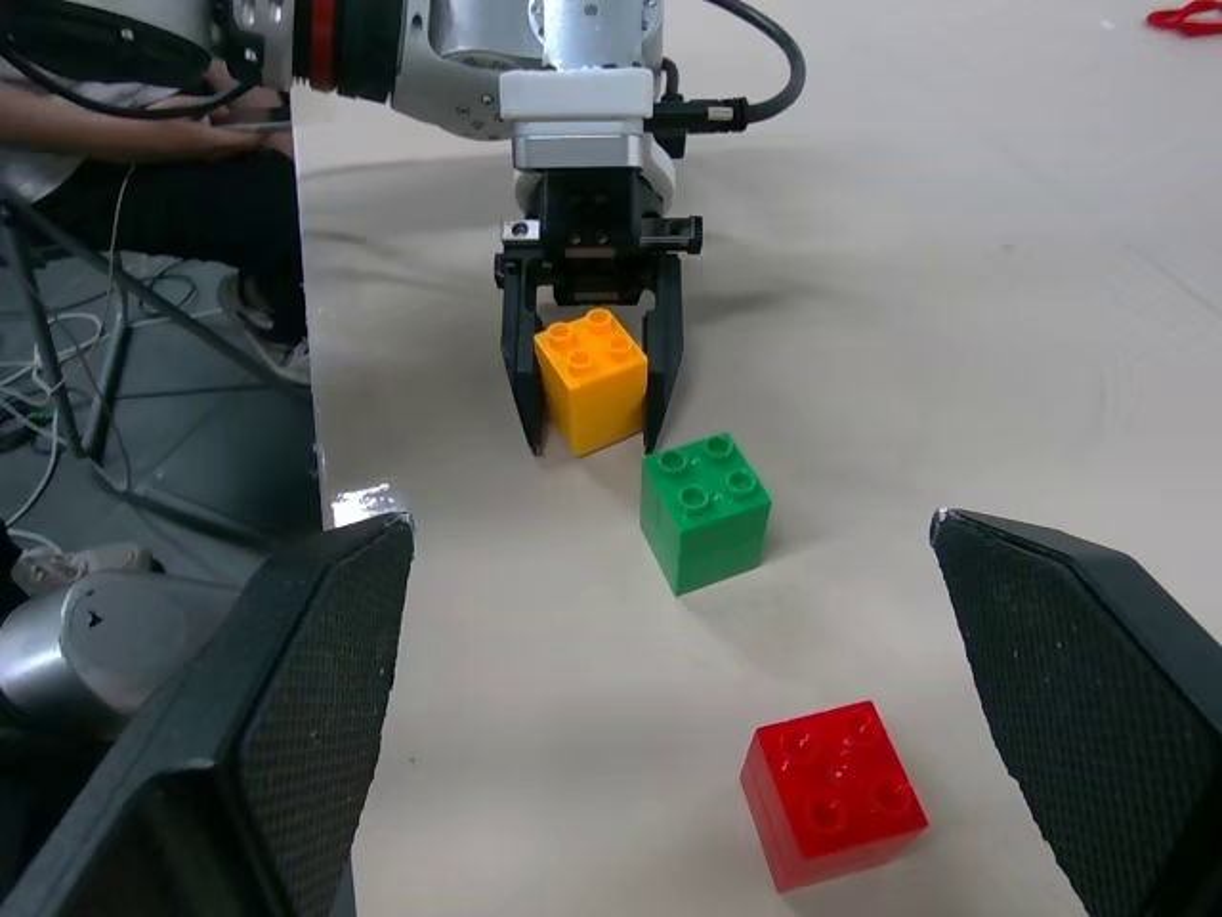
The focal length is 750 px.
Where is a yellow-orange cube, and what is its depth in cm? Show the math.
Location: (596, 371)
Opposite edges: (576, 322), (617, 439)
Span in the image = √((617 - 576)² + (439 - 322)²) = 124 px
Real span ≈ 4.7 cm
Depth = focal length · real span / span in the image = 750 · 4.7 / 124 = 28.4 cm
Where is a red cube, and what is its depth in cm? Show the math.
Location: (833, 803)
Opposite edges: (807, 717), (856, 870)
Span in the image = √((856 - 807)² + (870 - 717)²) = 161 px
Real span ≈ 3.8 cm
Depth = focal length · real span / span in the image = 750 · 3.8 / 161 = 17.7 cm
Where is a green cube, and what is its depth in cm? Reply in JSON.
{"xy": [707, 505], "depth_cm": 22.5}
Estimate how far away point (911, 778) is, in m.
0.206
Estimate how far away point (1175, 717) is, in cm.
6.0
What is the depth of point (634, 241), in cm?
27.2
